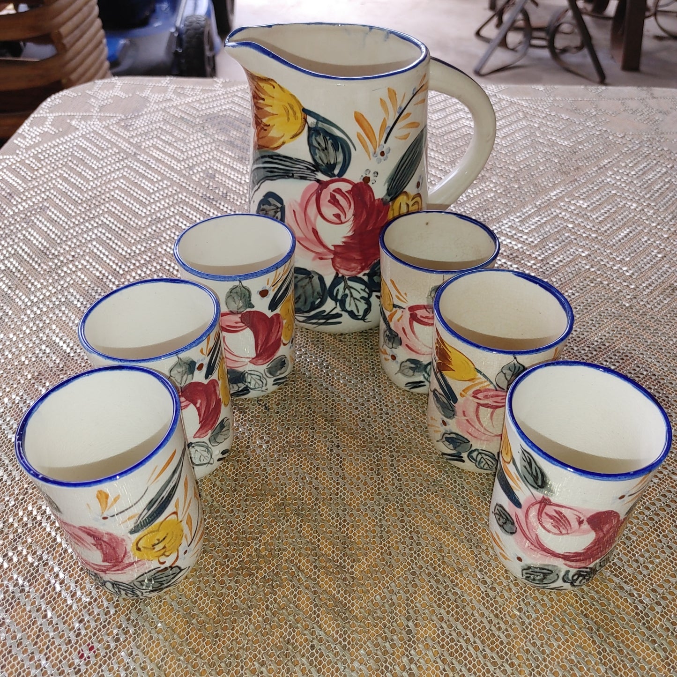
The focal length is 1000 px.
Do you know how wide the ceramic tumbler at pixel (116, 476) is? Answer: approximately 7.9cm
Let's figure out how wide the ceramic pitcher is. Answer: approximately 19.8cm
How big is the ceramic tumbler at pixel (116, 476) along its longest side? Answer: approximately 12.3cm
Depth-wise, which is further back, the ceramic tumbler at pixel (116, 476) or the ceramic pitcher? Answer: the ceramic pitcher
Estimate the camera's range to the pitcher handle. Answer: approximately 70.6cm
